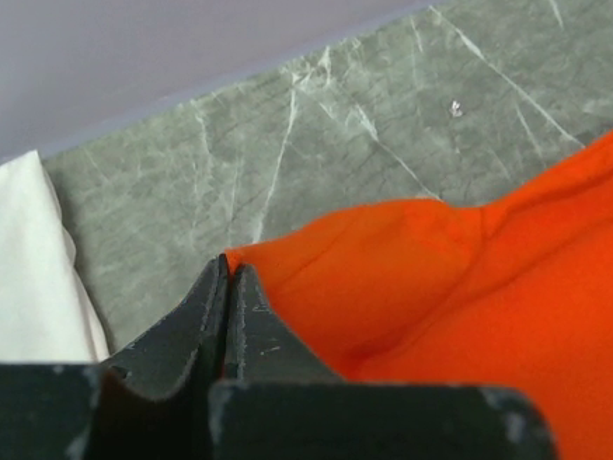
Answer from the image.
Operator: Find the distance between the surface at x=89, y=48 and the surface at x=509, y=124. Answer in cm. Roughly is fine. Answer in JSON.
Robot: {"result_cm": 27}
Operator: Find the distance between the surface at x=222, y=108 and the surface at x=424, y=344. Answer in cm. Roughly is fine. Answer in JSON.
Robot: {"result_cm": 21}
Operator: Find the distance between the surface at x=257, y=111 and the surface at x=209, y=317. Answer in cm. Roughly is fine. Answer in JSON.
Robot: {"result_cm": 30}
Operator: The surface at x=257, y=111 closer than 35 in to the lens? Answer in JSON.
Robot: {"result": true}
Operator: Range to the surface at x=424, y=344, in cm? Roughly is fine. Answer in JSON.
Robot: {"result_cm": 28}
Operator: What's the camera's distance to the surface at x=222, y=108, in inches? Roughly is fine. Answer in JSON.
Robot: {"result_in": 15}
